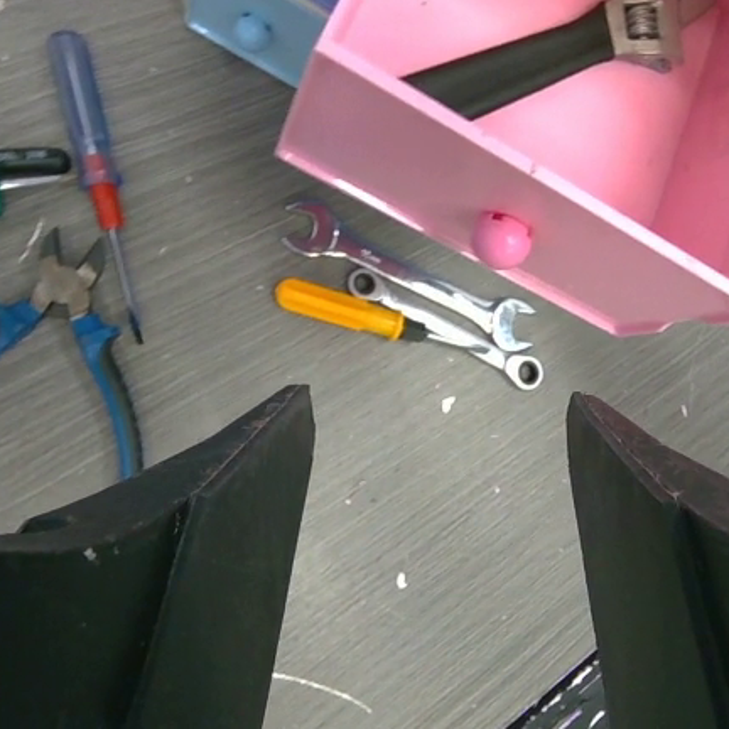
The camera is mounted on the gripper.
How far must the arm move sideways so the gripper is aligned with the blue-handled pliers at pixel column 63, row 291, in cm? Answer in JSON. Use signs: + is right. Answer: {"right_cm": -18.5}
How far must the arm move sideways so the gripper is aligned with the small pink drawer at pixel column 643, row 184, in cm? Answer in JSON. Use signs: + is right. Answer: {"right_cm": 8.2}
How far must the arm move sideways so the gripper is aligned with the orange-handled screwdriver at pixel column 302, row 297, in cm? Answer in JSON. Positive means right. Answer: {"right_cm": -7.8}
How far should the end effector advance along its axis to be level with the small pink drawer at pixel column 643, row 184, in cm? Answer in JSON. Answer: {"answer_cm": 13.7}
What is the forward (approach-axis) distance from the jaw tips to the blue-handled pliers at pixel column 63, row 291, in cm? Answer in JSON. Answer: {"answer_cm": 13.4}
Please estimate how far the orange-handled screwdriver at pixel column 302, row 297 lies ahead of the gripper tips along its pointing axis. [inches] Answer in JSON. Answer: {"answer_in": 6.4}
